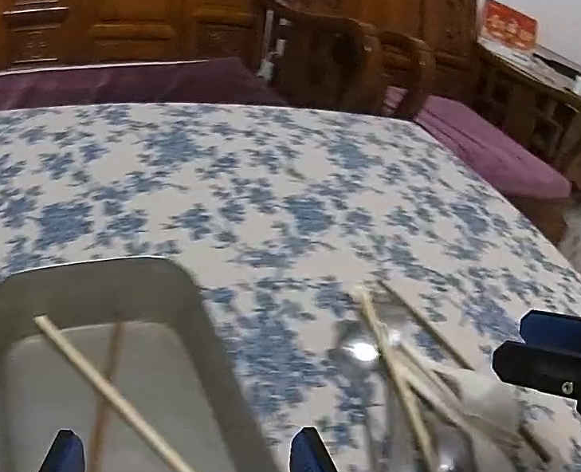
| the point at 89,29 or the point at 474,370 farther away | the point at 89,29 |
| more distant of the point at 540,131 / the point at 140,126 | the point at 540,131 |
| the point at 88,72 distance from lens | 103.2 centimeters |
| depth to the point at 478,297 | 45.1 centimeters |
